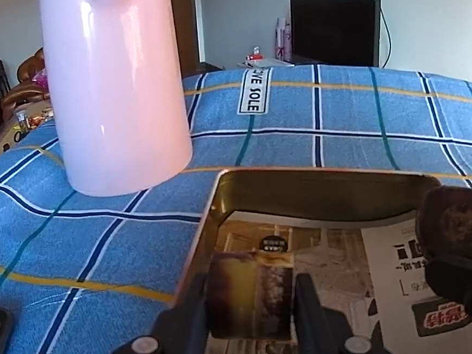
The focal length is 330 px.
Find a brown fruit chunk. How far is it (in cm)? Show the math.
Position in the image: (250, 295)
Edge pixels: (247, 339), (250, 253)
Apparent span = √((250 − 247)² + (339 − 253)²) = 86 px
Physical span ≈ 2.9 cm
Distance from the camera = focal length × physical span / apparent span = 330 × 2.9 / 86 = 11.1 cm
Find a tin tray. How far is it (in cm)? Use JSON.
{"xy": [315, 184], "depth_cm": 22.4}
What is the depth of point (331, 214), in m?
0.23
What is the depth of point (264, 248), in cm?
21.7
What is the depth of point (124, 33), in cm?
22.3
